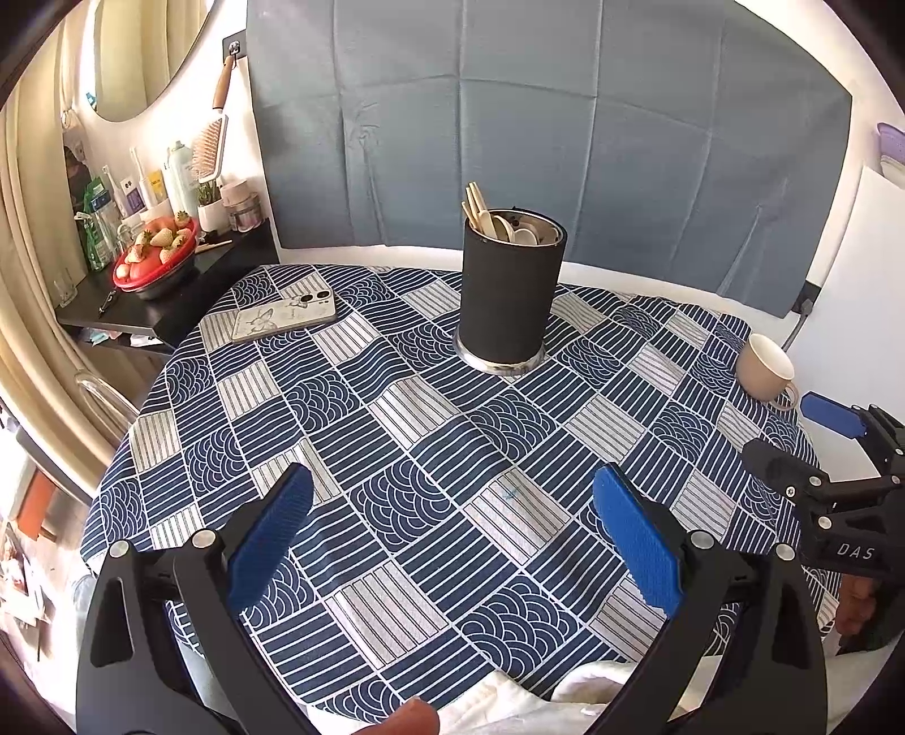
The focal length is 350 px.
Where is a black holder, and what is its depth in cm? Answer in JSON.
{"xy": [509, 294], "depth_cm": 33.9}
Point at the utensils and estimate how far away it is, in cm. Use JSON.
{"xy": [498, 218], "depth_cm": 35.7}
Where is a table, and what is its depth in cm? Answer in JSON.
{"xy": [396, 588], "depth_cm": 23.9}
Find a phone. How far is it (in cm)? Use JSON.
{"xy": [283, 320], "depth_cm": 45.7}
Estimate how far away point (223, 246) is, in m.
0.523
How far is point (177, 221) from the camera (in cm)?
41.7
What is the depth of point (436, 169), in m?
0.504
